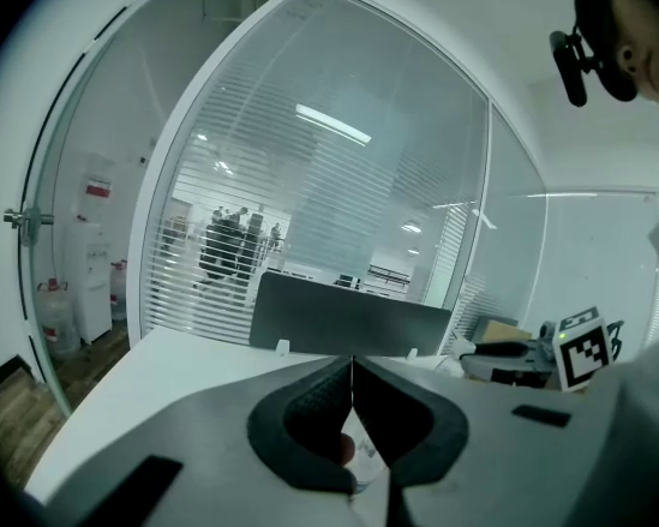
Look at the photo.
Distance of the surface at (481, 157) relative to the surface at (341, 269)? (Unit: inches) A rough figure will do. 39 in
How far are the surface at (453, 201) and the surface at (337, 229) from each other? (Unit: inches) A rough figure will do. 23 in
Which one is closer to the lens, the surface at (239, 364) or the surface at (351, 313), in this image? The surface at (239, 364)
